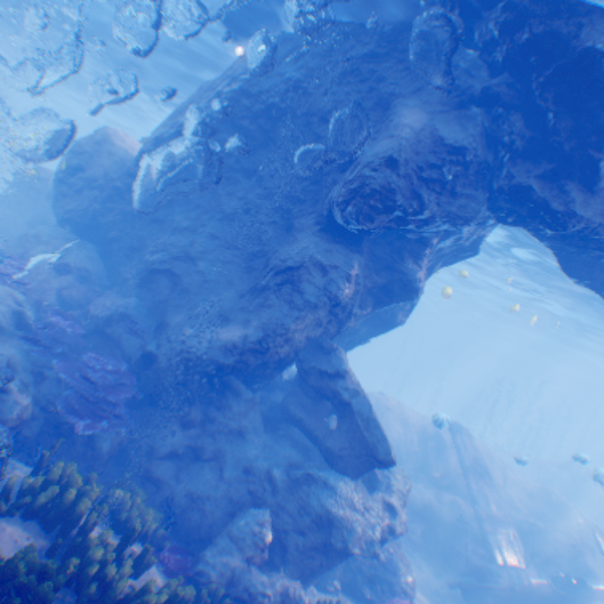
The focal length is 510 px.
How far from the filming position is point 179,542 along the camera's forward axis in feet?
35.4

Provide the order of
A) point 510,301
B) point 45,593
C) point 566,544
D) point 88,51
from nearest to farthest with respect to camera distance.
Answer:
point 45,593 < point 566,544 < point 88,51 < point 510,301

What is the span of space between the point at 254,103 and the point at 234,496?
31.0 feet

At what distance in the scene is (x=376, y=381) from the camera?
64751mm

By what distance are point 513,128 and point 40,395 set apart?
11262 millimetres

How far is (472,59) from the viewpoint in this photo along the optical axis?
34.5 feet

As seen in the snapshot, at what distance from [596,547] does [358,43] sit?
25131 millimetres

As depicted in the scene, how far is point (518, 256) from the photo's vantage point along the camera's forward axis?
2599 cm

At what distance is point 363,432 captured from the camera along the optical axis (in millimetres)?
11608

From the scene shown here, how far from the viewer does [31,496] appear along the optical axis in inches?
326

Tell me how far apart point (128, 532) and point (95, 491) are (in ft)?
2.76

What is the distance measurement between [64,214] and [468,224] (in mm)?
12621

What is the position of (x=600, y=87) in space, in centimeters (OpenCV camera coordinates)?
(510, -369, 814)

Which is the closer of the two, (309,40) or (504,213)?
(504,213)

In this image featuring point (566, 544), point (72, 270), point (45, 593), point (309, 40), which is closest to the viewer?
point (45, 593)

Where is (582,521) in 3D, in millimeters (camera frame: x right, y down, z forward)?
(13962, 10694, 26077)

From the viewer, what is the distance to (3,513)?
812 centimetres

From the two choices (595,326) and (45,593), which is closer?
(45,593)

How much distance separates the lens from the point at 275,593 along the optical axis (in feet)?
32.4

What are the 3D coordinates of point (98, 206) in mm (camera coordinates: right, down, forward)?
(-6305, -3056, 15996)

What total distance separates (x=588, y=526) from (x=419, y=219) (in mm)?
22975

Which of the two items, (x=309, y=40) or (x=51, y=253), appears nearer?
(x=309, y=40)

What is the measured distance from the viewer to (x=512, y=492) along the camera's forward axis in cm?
2571
